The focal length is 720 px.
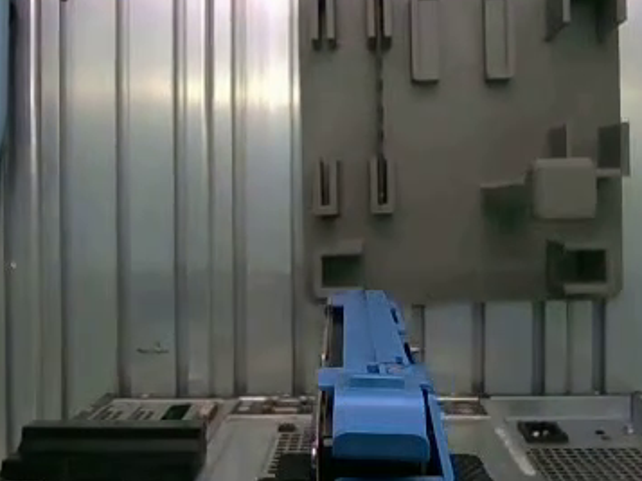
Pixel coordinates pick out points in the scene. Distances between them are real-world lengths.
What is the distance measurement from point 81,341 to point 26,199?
0.342 ft

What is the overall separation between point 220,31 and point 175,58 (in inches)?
1.41

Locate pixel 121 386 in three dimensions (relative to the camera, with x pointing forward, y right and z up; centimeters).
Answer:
(49.0, -13.6, -9.9)

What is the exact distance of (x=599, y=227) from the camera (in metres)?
0.46

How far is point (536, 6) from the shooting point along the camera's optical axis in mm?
454

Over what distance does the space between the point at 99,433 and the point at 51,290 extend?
0.17 metres

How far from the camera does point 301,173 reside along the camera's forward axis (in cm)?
47.9

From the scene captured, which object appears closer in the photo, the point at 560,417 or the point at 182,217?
the point at 560,417

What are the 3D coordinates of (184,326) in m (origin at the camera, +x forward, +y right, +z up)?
(0.487, -0.092, -0.058)

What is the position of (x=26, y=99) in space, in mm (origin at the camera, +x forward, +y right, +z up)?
(484, -201, 96)

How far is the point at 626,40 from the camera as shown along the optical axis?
0.46 meters

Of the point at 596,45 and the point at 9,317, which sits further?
the point at 9,317

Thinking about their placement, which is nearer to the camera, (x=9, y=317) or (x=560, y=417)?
(x=560, y=417)

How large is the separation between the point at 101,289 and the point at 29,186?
3.38 inches

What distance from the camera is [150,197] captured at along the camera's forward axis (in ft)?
1.58

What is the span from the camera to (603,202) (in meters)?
0.46

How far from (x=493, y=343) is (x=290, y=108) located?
0.674ft

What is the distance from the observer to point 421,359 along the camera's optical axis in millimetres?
476

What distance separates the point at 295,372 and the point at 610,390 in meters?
0.21

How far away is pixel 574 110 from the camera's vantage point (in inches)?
17.94

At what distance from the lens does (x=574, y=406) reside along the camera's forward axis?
0.46m
